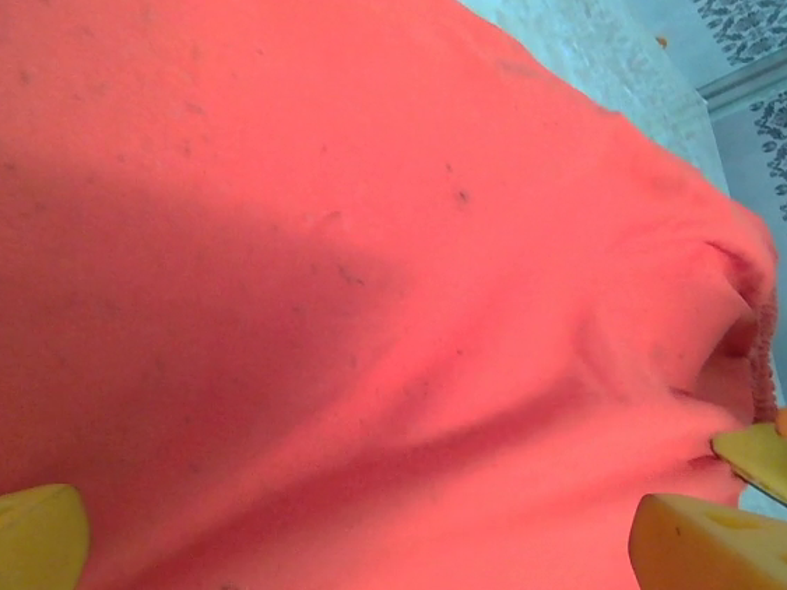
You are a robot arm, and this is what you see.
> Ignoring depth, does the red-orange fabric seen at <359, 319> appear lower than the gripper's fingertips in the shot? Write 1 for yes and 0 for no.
0
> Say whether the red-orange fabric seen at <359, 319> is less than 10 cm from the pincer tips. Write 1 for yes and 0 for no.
1
